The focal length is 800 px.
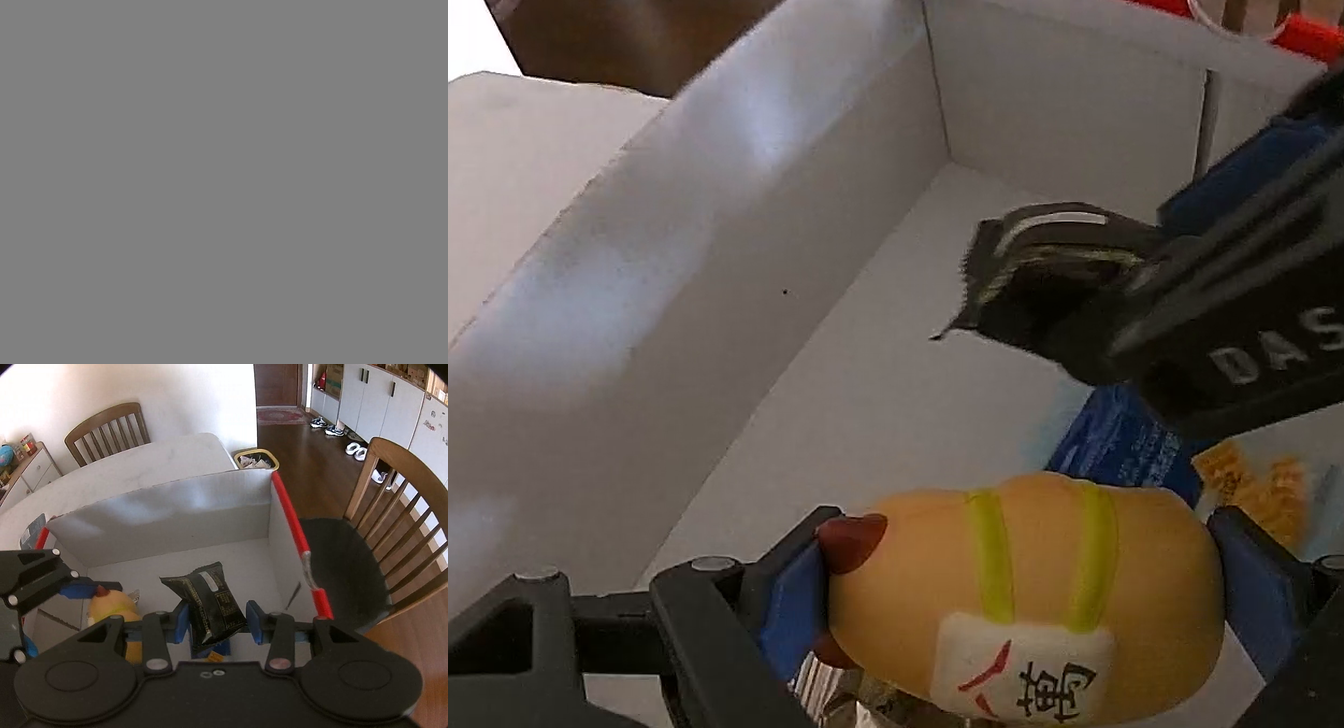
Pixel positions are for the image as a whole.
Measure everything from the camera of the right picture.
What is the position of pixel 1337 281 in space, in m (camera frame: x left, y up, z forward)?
(-0.045, 0.008, 0.073)

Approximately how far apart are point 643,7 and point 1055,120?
1963mm

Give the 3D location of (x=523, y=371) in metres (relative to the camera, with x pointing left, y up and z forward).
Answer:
(0.090, -0.003, 0.178)

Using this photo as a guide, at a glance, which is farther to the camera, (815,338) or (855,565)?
(815,338)

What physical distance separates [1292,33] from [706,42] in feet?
5.82

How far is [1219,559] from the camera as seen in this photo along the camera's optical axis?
0.13 m

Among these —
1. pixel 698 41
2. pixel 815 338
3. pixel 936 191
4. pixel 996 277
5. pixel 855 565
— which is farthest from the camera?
pixel 698 41

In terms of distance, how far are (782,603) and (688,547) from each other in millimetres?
138

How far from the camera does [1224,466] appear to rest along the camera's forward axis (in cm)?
21.0

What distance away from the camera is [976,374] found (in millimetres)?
259

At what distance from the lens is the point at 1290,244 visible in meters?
0.08

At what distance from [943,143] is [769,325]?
0.10 m

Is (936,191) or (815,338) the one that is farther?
(936,191)

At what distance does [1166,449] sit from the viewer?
21.6 cm

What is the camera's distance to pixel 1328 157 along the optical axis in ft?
0.30

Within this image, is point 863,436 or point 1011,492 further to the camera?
point 863,436

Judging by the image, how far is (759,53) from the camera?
0.20 metres

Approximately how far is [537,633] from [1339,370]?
9.5cm

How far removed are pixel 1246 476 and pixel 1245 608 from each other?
0.10m

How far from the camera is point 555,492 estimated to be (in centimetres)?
19.9

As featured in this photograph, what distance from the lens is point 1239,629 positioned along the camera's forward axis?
0.381ft

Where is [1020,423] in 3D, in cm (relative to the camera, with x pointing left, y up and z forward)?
(-3.8, -1.8, 24.8)

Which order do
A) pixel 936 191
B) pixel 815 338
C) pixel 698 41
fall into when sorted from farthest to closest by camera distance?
pixel 698 41, pixel 936 191, pixel 815 338
